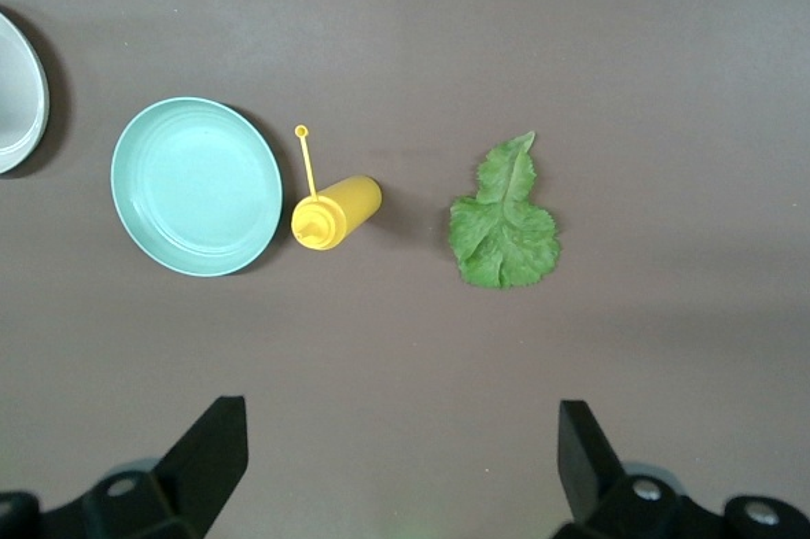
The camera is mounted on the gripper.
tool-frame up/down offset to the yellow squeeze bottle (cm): 3.4 up
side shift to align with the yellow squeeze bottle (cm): 7.7 to the left
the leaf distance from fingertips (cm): 41.1
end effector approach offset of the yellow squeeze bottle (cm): 28.9
